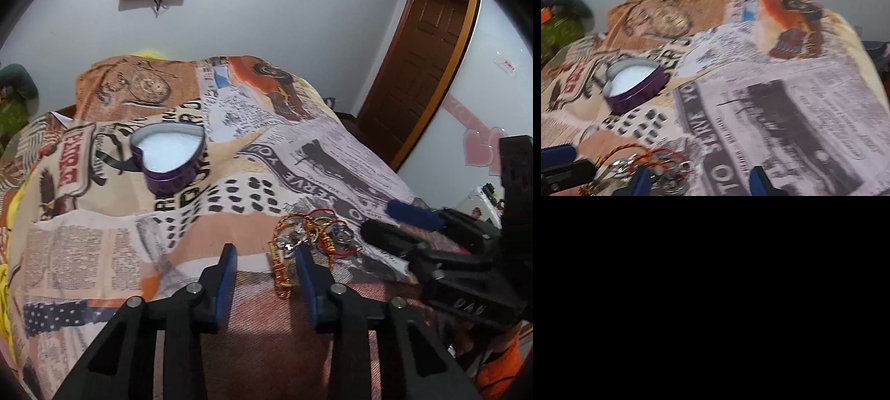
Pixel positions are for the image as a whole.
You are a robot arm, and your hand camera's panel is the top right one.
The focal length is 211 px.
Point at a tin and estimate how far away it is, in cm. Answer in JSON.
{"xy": [634, 88], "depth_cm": 28.1}
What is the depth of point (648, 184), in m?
0.112
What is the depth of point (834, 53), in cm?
37.8
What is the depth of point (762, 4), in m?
0.636
